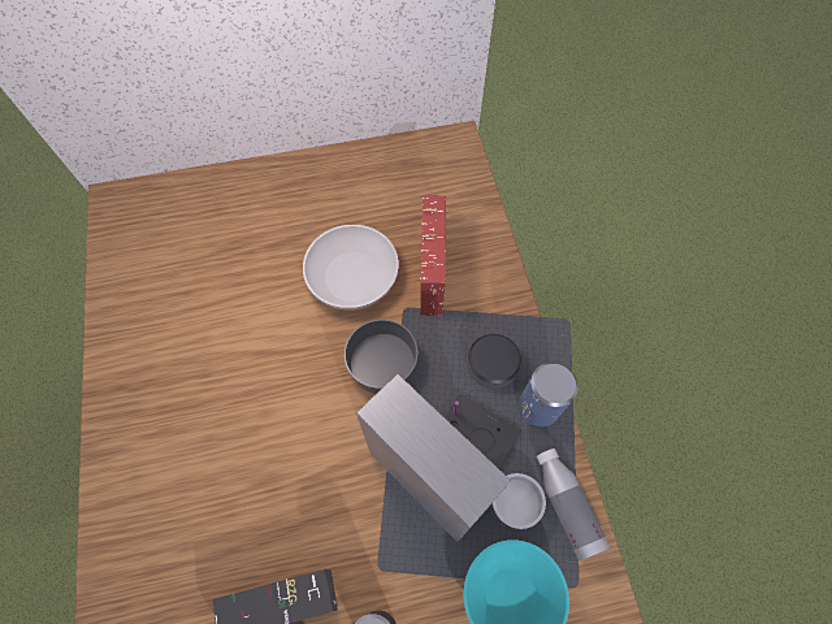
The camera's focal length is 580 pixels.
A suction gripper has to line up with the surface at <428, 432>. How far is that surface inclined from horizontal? 0 degrees
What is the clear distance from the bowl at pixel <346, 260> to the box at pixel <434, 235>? 3.9 centimeters
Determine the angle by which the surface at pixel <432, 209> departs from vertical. 90 degrees
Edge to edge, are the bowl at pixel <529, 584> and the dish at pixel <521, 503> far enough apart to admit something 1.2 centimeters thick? Yes
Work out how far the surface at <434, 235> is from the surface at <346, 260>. 19.2 centimeters
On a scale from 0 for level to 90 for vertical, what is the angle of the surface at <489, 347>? 0 degrees
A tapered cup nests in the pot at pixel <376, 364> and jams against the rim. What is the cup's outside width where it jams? 11.2 centimeters
